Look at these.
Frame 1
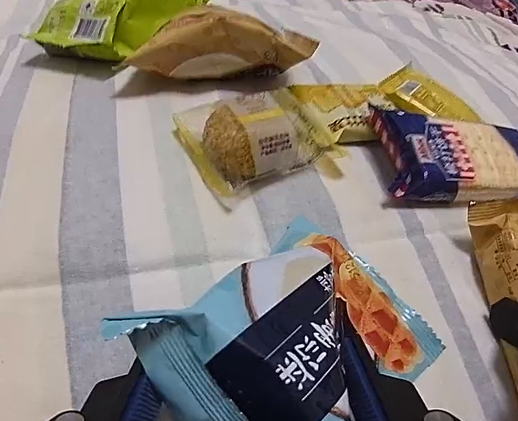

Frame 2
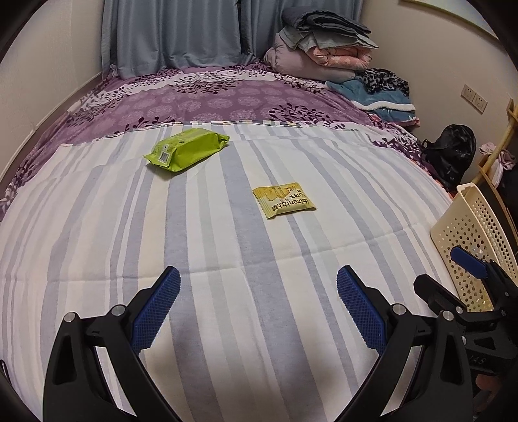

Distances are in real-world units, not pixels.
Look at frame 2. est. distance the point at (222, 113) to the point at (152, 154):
37.3 cm
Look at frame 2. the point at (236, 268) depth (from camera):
19.9 cm
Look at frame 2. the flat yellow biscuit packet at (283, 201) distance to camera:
25.2 cm
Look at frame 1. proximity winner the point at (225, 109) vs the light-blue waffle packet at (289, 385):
the light-blue waffle packet at (289, 385)
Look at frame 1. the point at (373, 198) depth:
19.1 cm
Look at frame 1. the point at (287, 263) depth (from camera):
10.7 cm
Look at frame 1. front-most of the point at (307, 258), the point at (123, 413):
the point at (123, 413)
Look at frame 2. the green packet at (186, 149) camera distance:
29.6 cm
